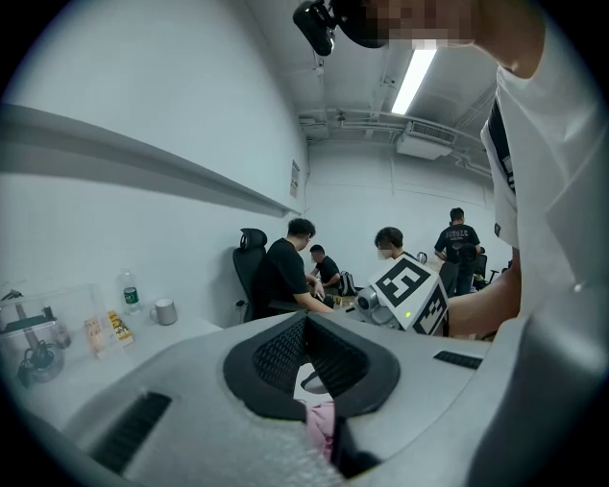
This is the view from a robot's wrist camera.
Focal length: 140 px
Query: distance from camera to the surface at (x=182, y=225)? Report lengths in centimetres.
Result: about 70.1 centimetres
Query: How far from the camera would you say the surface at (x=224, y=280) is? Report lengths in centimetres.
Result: about 110.1 centimetres
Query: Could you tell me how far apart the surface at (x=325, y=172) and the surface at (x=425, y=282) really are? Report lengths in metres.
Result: about 2.989 metres
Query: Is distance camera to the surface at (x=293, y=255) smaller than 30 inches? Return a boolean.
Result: false
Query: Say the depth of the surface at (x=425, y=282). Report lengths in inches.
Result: about 4.5 inches
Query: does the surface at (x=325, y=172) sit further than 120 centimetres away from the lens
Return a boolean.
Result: true
